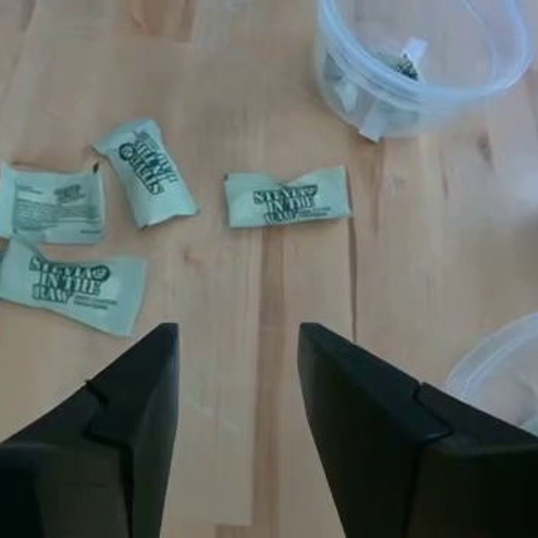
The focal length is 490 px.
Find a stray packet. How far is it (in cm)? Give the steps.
Position in the image: (132, 147)
Edges: (125, 186), (173, 162)
Size in pixels = sqrt((173 - 125)**2 + (186 - 162)**2) = 54 px
Real size ~ 2.6 cm
Depth = focal length * real size / size in pixels = 490 * 2.6 / 54 = 23.6 cm
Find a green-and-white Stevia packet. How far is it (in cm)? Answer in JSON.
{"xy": [48, 203], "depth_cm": 21.7}
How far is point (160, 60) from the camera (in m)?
0.260
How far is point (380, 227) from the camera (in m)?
0.242
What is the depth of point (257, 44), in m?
0.275
